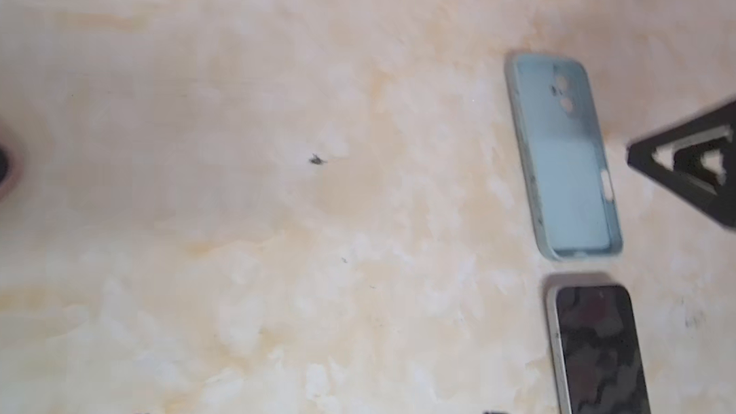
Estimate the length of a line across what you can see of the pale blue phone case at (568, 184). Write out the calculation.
Physical size ≈ 15.2 cm
Opposite edges: (544, 54), (582, 257)
Size in the image = √((582 − 544)² + (257 − 54)²) = 207 px
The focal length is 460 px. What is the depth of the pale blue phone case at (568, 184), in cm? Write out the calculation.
Depth = focal length × physical size ÷ size in the image = 460 × 15.2 ÷ 207 = 33.8 cm
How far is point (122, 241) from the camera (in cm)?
23.4
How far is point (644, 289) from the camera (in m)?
0.348
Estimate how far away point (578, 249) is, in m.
0.333
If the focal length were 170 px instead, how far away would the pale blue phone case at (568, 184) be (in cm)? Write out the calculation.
Depth = focal length × physical size ÷ size in the image = 170 × 15.2 ÷ 207 = 12.5 cm
